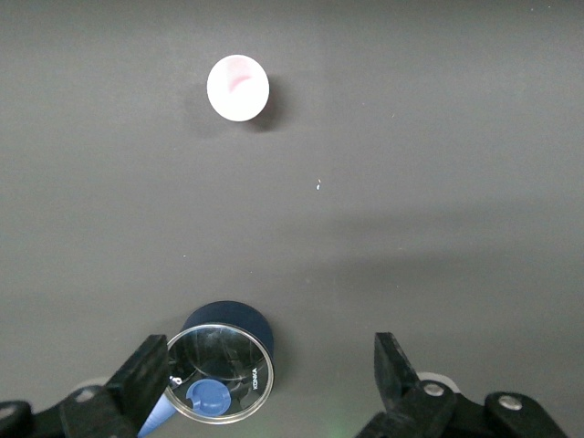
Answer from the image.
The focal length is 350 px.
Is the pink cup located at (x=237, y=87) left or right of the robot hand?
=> Left
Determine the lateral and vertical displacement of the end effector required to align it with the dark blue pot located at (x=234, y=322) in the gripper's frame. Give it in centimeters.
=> 8.3 centimeters left, then 12.1 centimeters down
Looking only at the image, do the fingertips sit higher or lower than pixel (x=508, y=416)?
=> Higher
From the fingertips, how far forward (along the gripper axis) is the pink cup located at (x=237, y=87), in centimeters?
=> 31.9 centimeters
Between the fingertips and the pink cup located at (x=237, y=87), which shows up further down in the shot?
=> The fingertips
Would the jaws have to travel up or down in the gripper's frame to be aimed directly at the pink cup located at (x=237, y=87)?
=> Up
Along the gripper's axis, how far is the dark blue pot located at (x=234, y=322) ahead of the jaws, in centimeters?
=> 36.1 centimeters
